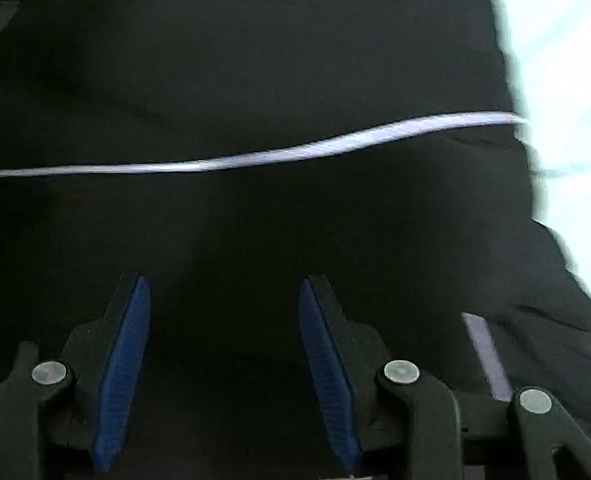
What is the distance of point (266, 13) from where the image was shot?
24.2cm

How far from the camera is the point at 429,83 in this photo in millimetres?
228

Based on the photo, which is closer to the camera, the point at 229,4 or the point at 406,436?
the point at 406,436

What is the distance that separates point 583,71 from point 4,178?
0.362 m

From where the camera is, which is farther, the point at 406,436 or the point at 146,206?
the point at 146,206

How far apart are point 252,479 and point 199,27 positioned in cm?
24.7

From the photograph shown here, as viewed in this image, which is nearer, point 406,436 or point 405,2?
point 406,436

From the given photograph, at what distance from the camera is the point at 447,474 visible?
64 mm

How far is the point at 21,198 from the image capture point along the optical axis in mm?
228

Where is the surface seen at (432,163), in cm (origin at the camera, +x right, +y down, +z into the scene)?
(6.9, -3.6, 22.3)

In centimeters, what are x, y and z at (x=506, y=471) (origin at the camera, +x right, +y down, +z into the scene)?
(4.1, 4.4, 7.3)

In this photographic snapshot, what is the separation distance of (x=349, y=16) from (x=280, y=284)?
0.497 ft

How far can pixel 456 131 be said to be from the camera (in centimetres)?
22.3

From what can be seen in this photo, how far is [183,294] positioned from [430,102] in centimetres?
15.8

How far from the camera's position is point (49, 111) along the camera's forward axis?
0.239 m

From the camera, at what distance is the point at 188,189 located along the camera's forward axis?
231 millimetres

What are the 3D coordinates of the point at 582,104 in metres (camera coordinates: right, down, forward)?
(0.181, -0.074, 0.237)

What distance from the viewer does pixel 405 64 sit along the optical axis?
23.1 centimetres

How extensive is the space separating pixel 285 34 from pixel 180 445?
0.225m

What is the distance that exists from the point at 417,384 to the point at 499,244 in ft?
0.500

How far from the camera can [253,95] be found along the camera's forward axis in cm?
23.7
